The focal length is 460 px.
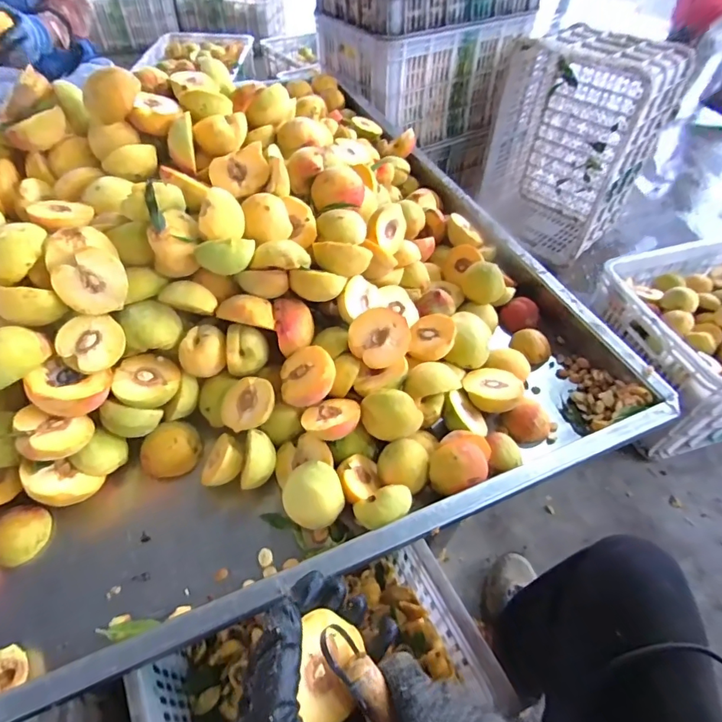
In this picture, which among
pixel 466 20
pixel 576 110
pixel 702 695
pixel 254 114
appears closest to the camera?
pixel 702 695

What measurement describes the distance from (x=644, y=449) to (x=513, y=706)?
0.706 m

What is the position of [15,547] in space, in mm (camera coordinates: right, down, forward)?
(-328, 177, 436)

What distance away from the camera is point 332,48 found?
1195 millimetres

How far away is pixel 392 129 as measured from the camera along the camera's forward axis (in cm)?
116.8

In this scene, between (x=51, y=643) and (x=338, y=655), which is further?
(x=51, y=643)

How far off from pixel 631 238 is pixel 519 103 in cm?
57.6

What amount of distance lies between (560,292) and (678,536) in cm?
60.9

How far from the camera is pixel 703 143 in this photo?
2011mm

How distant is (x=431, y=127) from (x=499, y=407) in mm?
991

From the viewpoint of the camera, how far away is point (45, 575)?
44.4 centimetres

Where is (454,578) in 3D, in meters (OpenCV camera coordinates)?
(0.168, 0.393, 0.829)

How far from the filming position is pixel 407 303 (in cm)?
61.7

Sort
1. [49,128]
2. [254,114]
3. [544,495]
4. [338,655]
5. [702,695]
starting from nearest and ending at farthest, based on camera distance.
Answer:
1. [338,655]
2. [702,695]
3. [49,128]
4. [254,114]
5. [544,495]

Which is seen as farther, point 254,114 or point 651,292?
point 651,292

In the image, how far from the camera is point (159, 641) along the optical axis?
36.1cm

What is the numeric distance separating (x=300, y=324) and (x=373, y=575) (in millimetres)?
427

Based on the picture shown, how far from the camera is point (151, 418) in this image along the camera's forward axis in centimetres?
49.6

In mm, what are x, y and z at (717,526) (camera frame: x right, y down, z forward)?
(708, 329, 912)

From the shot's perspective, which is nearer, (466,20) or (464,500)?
(464,500)

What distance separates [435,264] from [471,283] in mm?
77

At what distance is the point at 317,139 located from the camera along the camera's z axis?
2.124ft

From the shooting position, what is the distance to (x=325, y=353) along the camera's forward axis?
497mm
